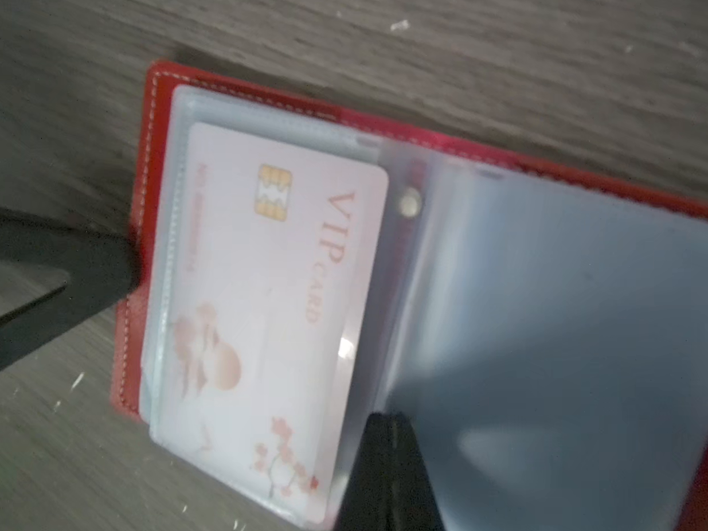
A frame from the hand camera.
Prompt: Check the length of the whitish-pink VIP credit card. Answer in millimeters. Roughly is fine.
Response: 84 mm

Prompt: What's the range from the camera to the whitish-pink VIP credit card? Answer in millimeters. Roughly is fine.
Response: 91 mm

